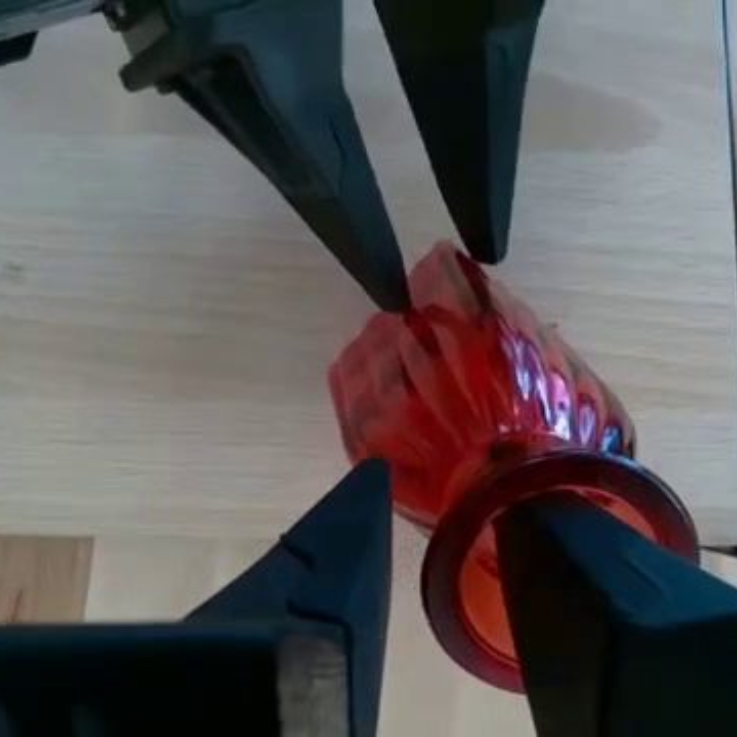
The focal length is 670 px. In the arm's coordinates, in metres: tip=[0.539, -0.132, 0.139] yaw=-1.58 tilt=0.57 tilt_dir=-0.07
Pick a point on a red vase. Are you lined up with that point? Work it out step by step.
Red vase: pixel (473, 400)
Going straight down, the gripper lands at: (439, 484)
Error right in the image: about 0.007 m
Error up in the image: about 0.015 m
Image right, in the arm's axes = (cos(yaw), sin(yaw)) = (cos(-1.58), sin(-1.58)) = (-0.009, -1.000)
Image up, in the arm's axes = (-sin(yaw), cos(yaw)) = (1.000, -0.009)
Move = error right * image right + error up * image up = 0.007 * (-0.009, -1.000) + 0.015 * (1.000, -0.009) = (0.015, -0.007) m
New position = tip + move = (0.539, -0.132) + (0.015, -0.007) = (0.554, -0.139) m
Length of the move = sqrt(0.015^2 + (-0.007)^2) = 0.017 m
Lined up (within 0.02 m)? 0.017 < 0.02, so yes
